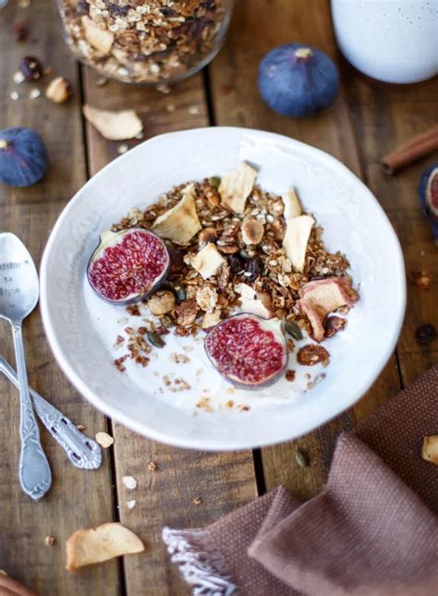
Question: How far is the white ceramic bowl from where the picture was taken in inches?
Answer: Looks like 29.1 inches.

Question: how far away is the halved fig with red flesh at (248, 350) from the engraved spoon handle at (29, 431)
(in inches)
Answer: Straight line: 5.4 inches.

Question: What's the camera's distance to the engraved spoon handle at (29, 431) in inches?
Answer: About 28.2 inches.

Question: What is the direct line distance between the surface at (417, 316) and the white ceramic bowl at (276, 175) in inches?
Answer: Somewhere around 4.8 inches.

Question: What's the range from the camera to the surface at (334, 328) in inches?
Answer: The depth is 28.0 inches.

